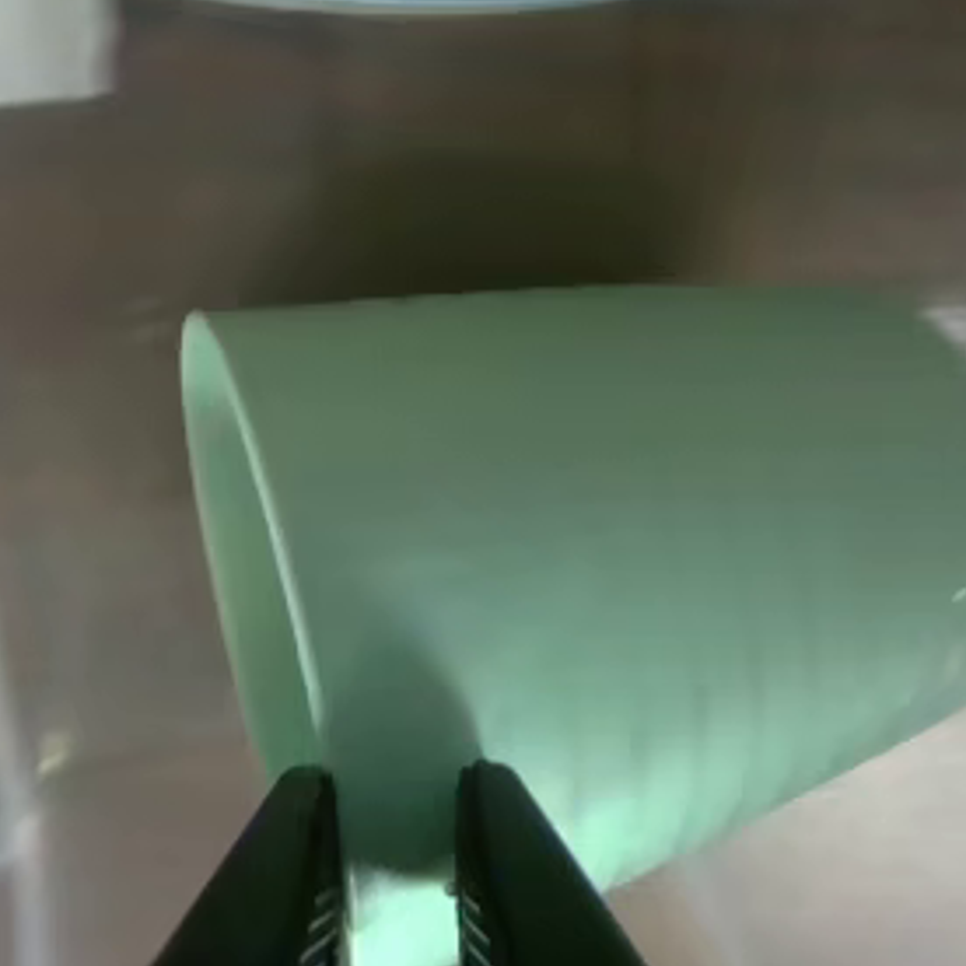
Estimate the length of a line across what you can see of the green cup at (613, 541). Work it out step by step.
Actual size ≈ 6.1 cm
Opposite edges: (521, 295), (721, 829)
Size in pixels = √((721 - 521)² + (829 - 295)²) = 570 px
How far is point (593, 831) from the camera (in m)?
0.107
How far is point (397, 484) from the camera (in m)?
0.104
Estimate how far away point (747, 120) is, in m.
0.165
